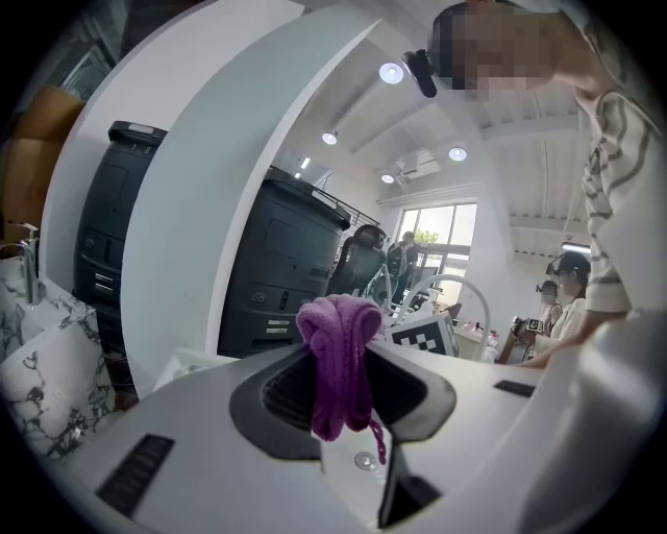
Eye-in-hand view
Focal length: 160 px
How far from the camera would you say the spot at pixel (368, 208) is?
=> approximately 642.0 centimeters
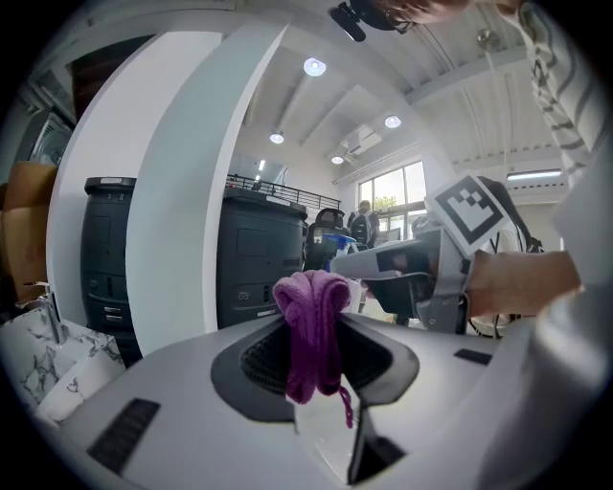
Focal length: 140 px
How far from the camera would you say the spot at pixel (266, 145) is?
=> approximately 499.3 centimeters
